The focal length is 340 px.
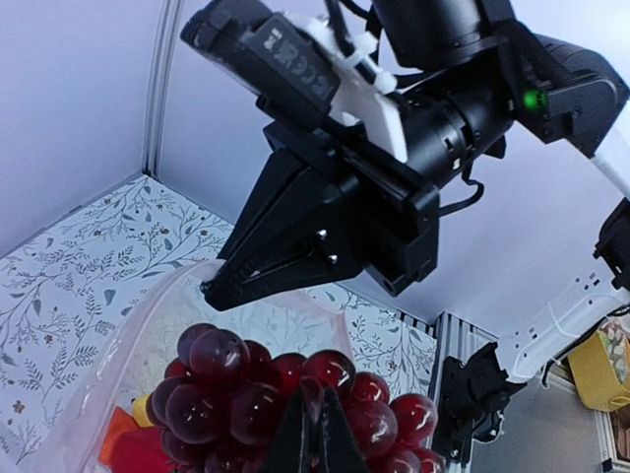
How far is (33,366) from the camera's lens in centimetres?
30.8

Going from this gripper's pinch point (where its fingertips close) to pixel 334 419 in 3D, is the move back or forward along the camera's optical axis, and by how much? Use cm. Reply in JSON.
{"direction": "back", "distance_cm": 2.0}

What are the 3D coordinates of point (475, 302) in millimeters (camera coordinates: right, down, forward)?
(332, 141, 616)

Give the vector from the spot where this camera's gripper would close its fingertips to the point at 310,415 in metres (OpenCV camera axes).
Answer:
(-0.001, -0.004, -0.015)

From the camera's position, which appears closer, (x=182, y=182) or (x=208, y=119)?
(x=208, y=119)

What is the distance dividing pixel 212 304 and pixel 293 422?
9.2 centimetres

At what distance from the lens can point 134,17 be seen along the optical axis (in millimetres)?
453

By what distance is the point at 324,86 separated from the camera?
0.334 feet

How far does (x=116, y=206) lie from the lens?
57.6cm

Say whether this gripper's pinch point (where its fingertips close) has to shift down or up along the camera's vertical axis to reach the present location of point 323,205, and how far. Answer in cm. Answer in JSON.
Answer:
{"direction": "up", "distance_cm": 6.2}

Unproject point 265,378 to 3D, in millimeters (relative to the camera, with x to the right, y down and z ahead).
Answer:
(-16, 49, 104)

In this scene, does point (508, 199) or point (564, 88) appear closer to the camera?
point (564, 88)

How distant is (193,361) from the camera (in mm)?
104

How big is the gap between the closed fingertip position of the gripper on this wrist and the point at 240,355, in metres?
0.029

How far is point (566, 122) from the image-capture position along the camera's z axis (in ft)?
0.467

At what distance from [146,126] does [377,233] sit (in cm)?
67.2

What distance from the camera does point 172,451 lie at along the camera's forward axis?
91 mm

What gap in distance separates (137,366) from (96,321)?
0.100m

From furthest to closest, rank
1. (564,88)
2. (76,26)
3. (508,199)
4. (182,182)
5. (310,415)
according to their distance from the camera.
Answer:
(182,182)
(508,199)
(76,26)
(564,88)
(310,415)

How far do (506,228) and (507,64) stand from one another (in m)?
0.445

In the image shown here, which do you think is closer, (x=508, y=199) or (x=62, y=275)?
(x=62, y=275)

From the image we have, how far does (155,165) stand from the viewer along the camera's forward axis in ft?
2.336

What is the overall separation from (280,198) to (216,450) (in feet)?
0.336

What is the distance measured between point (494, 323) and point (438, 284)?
168 mm

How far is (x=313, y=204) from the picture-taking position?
0.134 m

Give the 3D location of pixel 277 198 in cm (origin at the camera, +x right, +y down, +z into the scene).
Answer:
(-1.5, -1.5, 14.8)

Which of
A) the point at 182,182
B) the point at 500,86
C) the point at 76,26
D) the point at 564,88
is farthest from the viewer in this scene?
the point at 182,182
